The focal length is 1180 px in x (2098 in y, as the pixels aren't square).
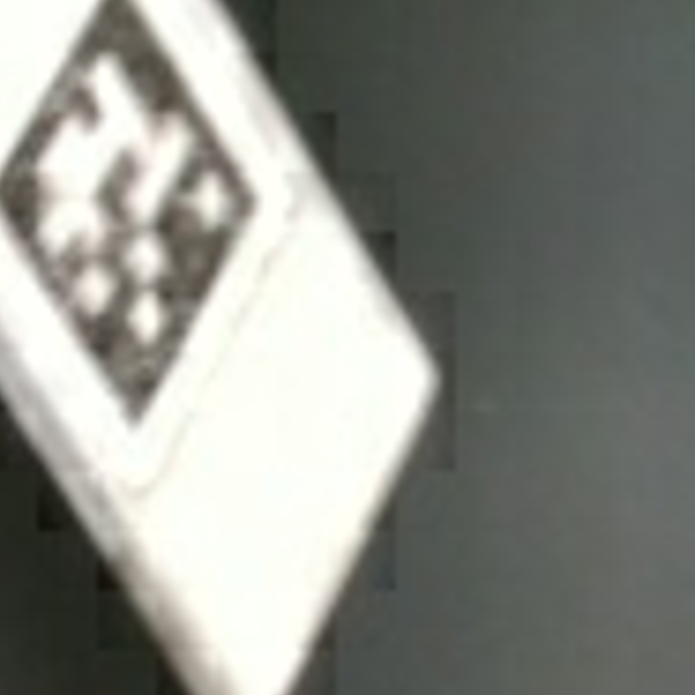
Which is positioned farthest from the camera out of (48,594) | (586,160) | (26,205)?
(586,160)

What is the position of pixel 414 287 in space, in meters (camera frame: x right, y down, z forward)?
(0.009, -0.005, 0.162)

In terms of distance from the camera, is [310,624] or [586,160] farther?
[586,160]

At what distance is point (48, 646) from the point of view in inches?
5.75

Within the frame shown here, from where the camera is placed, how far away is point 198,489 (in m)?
0.122

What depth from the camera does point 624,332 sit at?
0.170 m

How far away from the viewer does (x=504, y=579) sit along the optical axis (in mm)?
162

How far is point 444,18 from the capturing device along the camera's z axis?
167 millimetres

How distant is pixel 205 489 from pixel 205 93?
0.078 ft

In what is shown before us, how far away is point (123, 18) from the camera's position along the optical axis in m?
0.125

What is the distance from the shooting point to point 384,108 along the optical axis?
0.163 m

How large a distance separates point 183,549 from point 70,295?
0.019 m

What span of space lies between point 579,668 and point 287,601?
0.187 ft

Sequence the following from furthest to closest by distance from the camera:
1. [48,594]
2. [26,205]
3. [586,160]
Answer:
[586,160] > [48,594] > [26,205]

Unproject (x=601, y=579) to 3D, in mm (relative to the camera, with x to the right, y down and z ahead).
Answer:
(36, 18, 165)

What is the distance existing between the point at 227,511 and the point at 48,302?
0.071ft

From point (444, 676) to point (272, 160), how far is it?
0.052 meters

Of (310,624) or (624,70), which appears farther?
(624,70)

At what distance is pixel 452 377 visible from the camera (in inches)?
6.40

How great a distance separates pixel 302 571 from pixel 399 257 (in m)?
0.045

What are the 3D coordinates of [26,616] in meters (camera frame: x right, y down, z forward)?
(-0.040, 0.019, 0.146)

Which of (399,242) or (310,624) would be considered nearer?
(310,624)

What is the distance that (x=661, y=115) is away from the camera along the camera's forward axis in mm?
174
